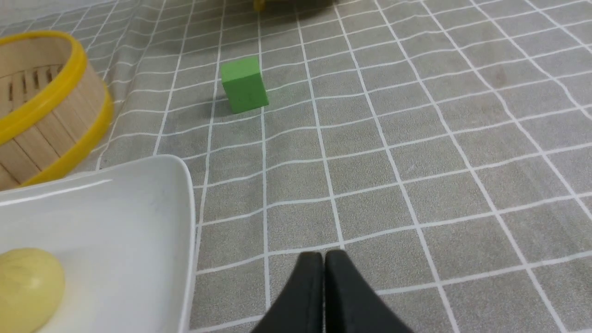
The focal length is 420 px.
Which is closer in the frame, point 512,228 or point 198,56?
point 512,228

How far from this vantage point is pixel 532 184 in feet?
0.913

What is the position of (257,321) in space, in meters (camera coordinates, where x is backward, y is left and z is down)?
(-0.235, 0.022, 0.084)

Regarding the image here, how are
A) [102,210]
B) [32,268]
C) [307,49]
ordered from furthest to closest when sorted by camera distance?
[307,49] → [102,210] → [32,268]

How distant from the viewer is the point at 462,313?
0.732 feet

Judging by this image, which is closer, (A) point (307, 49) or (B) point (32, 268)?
(B) point (32, 268)

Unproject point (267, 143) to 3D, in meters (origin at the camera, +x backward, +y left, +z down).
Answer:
(-0.351, 0.025, -0.022)

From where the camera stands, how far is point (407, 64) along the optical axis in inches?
16.06

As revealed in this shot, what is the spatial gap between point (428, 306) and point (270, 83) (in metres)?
0.270

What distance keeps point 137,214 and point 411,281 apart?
0.194 metres

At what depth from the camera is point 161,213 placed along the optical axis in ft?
0.981

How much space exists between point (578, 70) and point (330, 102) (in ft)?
0.702

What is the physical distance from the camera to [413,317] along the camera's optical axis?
0.225 meters

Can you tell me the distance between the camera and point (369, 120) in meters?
0.352

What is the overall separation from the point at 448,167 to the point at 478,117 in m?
0.065

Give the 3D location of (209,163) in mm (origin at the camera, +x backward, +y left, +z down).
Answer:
(-343, 71, -5)

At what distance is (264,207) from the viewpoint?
298 mm

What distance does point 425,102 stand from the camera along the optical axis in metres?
0.358

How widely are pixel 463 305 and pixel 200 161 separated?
22.3 cm

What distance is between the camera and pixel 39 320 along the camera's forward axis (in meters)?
0.229

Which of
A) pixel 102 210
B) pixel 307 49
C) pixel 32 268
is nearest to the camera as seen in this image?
pixel 32 268

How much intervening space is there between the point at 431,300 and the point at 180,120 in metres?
0.274

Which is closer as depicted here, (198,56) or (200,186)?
(200,186)
